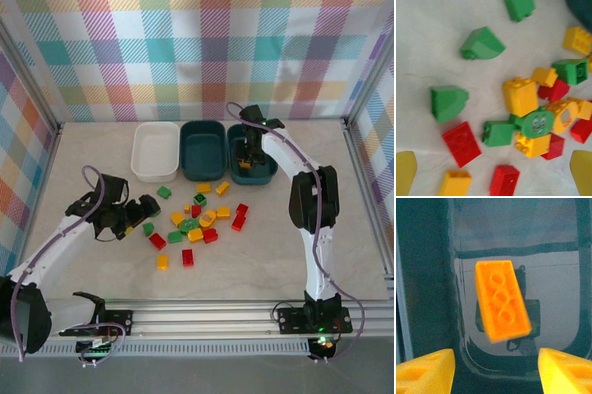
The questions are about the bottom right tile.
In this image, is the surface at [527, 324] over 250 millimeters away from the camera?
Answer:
no
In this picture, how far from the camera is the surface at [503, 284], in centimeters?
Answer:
12.2 centimeters
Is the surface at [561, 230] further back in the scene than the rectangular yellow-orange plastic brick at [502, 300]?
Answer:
yes
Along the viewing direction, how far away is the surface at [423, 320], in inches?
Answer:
4.5 inches
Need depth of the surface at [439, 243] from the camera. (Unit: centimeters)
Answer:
14.3 centimeters
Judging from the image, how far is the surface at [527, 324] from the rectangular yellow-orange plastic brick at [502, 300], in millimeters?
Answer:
26 millimeters
